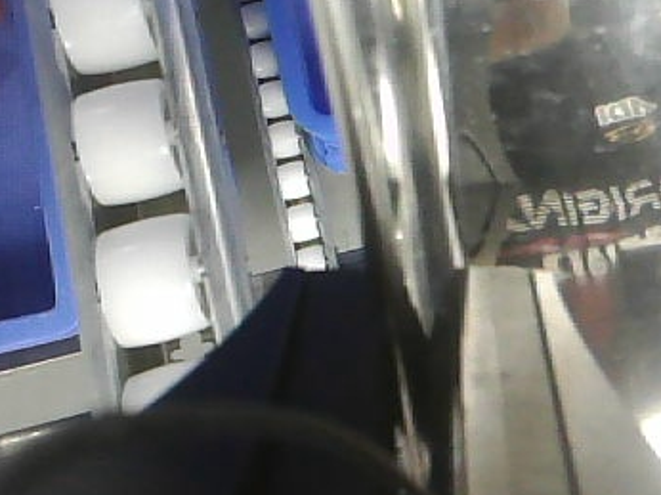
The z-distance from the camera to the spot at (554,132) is 0.155 meters.
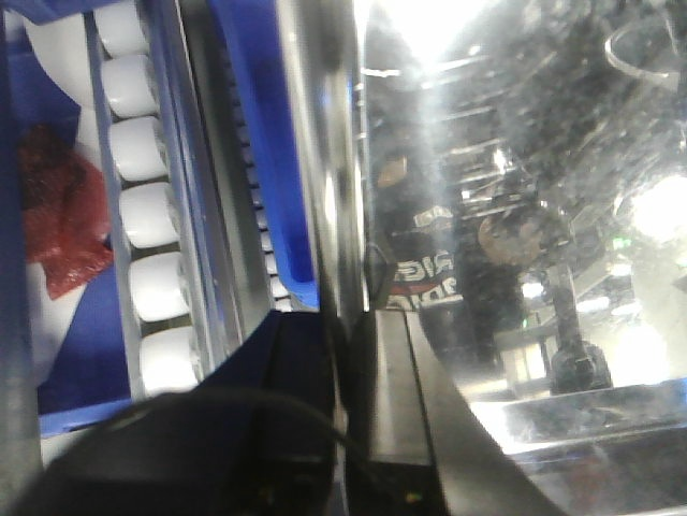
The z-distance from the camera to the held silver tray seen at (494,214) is 0.163 meters.
